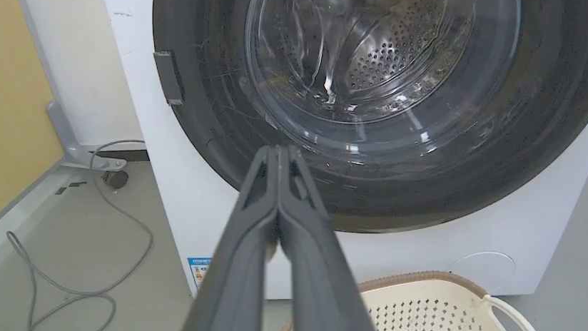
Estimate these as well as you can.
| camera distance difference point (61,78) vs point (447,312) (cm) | 43.0 |
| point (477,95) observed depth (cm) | 43.3 |
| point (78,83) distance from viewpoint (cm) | 98.3 |
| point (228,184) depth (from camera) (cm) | 50.3 |
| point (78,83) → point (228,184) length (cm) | 77.0 |
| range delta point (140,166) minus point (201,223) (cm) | 56.9 |
